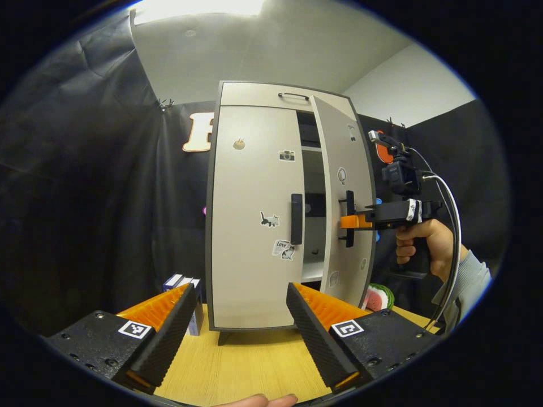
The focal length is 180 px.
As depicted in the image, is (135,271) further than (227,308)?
Yes

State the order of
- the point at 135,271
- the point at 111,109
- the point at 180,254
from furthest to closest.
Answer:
the point at 180,254, the point at 135,271, the point at 111,109

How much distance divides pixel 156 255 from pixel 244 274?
2.092 feet

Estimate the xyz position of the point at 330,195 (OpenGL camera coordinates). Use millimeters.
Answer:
(124, 18, -364)

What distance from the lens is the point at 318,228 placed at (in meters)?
0.797

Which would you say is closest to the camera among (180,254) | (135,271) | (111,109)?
(111,109)

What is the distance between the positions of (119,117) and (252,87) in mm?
507

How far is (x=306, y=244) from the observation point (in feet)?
2.583

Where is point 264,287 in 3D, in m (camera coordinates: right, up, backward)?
(-0.009, -0.256, -0.440)

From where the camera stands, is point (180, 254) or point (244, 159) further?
point (180, 254)

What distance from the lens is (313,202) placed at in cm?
79.8

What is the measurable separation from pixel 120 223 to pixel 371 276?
1.347m

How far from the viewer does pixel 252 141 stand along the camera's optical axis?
47.9cm

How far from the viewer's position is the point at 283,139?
498mm

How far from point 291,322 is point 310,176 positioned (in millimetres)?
662

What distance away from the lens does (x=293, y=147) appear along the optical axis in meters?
0.501

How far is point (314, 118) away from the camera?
0.582m

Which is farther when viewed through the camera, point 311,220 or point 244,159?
point 311,220

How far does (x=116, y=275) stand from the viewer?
17.59 inches

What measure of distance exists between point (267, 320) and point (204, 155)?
897mm

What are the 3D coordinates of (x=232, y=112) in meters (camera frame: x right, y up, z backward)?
(-0.107, 0.321, -0.484)

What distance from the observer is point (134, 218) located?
63.1cm

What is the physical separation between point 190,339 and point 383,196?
1.185m
